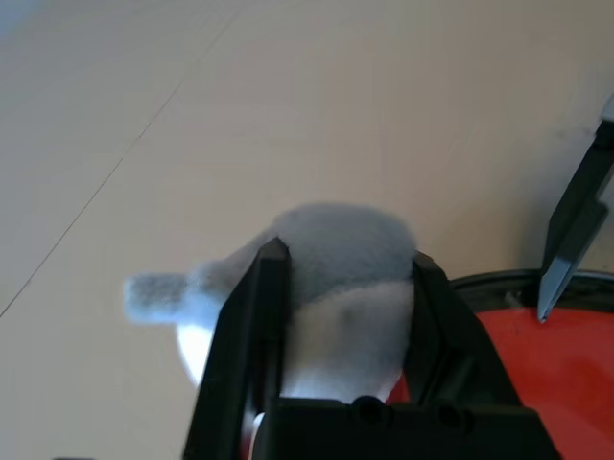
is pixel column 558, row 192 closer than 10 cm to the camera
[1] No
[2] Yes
1
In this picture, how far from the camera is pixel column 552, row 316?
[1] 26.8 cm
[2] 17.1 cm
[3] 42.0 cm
2
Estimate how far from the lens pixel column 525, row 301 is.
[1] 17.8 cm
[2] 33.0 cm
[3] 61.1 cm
1
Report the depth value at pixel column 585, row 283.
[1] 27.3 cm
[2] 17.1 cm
2
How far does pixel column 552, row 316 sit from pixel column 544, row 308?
0.7 cm
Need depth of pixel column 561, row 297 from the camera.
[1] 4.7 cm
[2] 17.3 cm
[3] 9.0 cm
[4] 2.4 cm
2
